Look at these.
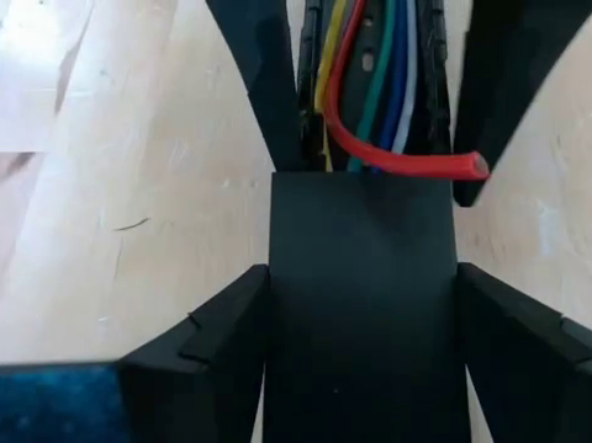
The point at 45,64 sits 0.199 meters from the camera.
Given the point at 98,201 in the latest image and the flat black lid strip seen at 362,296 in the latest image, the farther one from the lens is the point at 98,201 in the latest image.
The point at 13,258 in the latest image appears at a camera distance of 0.155 meters.
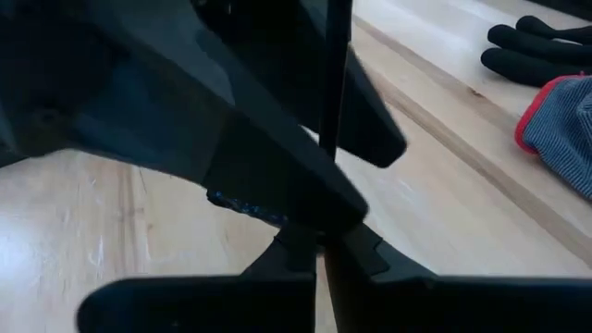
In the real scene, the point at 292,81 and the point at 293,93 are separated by 0.005 meters, point to point.
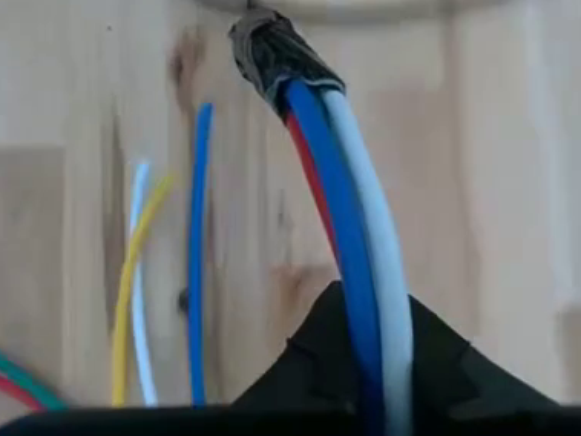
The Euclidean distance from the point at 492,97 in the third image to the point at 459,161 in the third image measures 0.038 meters.
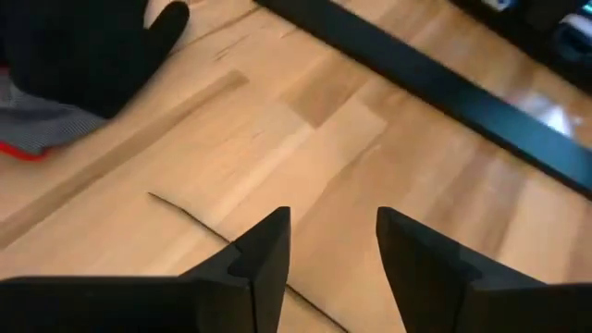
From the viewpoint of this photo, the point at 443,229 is 0.233 meters away.
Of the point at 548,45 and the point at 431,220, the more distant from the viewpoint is the point at 548,45.
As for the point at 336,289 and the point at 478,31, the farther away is the point at 478,31.
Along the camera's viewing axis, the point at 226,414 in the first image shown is 0.068 meters out.
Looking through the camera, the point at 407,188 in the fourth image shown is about 0.243 meters away.
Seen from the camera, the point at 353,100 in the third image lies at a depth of 0.231 meters.
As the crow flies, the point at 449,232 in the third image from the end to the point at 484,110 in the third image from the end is 0.107 meters.
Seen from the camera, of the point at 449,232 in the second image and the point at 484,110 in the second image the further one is the point at 484,110 in the second image.
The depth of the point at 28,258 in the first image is 0.154 meters.
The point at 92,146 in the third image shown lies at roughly 0.222 meters from the camera.
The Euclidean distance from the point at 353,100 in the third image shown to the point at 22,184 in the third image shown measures 0.150 meters.
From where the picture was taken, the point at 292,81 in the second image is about 0.113 meters away.
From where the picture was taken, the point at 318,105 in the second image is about 0.112 meters away.
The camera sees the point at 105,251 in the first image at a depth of 0.152 meters.
